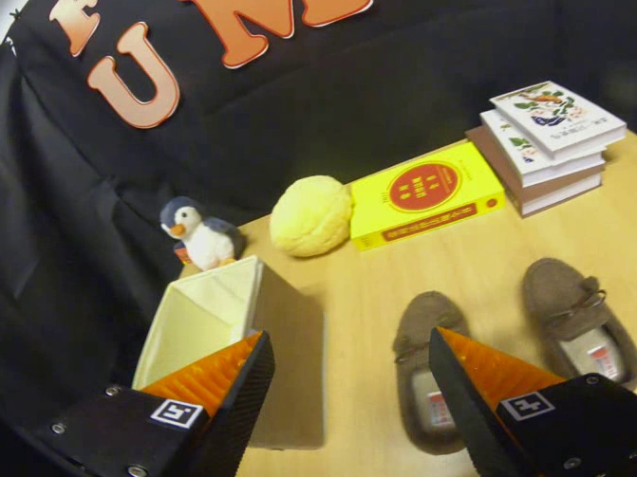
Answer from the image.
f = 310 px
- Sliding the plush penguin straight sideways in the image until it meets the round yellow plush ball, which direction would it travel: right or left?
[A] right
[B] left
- [A] right
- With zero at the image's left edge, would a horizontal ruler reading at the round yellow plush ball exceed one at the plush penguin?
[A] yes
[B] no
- [A] yes
